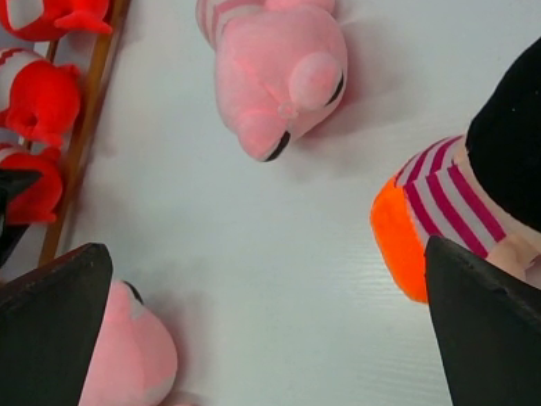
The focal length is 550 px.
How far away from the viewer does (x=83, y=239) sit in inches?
26.43

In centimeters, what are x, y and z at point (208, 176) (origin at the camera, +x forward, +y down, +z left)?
(51.2, -2.5, 5.8)

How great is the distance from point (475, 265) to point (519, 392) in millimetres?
32

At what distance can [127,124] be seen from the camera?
0.639m

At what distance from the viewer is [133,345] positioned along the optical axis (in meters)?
0.448

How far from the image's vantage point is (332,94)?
1.133ft

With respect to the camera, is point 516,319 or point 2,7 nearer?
point 516,319

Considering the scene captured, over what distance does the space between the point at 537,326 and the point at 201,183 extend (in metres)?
0.448

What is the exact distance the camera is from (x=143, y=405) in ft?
1.475

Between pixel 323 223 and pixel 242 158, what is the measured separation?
11.4 cm

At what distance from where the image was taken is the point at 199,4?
0.441 metres

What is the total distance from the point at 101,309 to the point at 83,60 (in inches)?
25.31

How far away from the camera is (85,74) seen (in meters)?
0.703

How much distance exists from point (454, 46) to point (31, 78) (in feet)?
1.688

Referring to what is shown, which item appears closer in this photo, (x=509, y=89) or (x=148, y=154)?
(x=509, y=89)

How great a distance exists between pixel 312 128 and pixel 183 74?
23.4cm

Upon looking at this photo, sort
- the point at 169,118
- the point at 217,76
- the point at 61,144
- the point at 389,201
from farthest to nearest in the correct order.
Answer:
the point at 61,144 > the point at 169,118 > the point at 217,76 > the point at 389,201

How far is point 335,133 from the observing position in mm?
408

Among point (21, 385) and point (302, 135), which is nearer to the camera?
point (21, 385)

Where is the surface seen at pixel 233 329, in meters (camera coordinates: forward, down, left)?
(0.456, 0.103, 0.030)

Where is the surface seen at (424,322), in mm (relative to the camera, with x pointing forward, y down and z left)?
(333, 72, -94)

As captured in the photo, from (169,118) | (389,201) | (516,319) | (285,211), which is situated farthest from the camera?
(169,118)

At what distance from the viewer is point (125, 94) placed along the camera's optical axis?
0.657m
